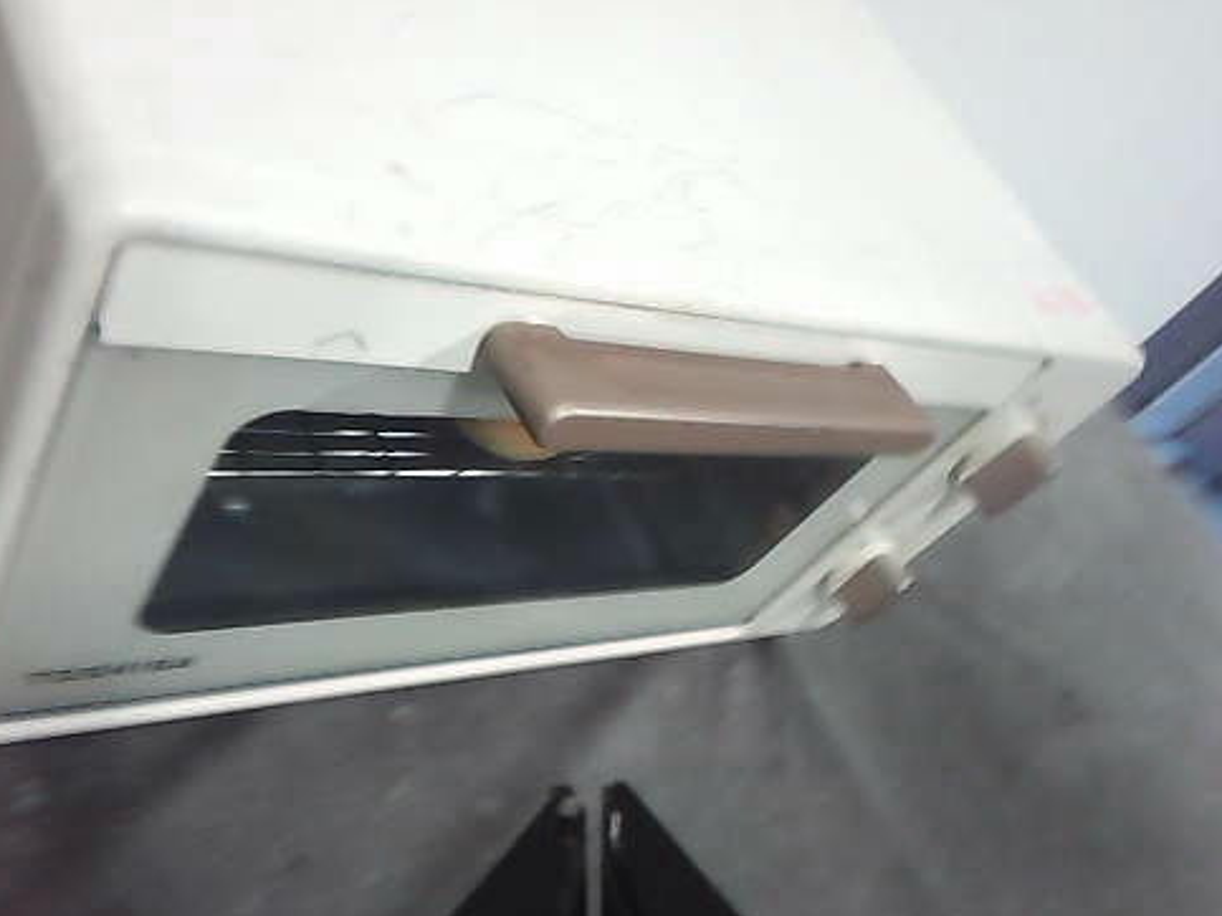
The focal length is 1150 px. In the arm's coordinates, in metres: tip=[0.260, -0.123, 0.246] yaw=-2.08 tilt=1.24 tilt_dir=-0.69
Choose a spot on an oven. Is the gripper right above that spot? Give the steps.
Oven: pixel (449, 165)
Where the gripper would land: below the image
Error right in the image: about -0.031 m
Error up in the image: about 0.140 m
Image right, in the arm's axes = (cos(yaw), sin(yaw)) = (cos(-2.08), sin(-2.08)) = (-0.487, -0.873)
Image up, in the arm's axes = (-sin(yaw), cos(yaw)) = (0.873, -0.487)
Move = error right * image right + error up * image up = -0.031 * (-0.487, -0.873) + 0.140 * (0.873, -0.487) = (0.137, -0.041) m
Goal = tip + move = (0.260, -0.123) + (0.137, -0.041) = (0.397, -0.164) m
Length of the move = sqrt(0.137^2 + (-0.041)^2) = 0.143 m
Lined up (within 0.02 m)? 0.143 >= 0.02, so no
